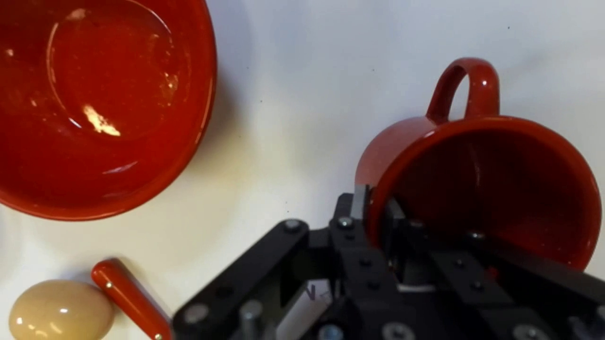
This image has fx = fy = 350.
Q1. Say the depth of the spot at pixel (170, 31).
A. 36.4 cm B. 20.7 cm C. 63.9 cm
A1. B

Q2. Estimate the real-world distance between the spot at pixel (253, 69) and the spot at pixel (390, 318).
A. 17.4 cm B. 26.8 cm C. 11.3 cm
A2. A

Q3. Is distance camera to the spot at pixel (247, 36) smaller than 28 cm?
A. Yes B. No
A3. A

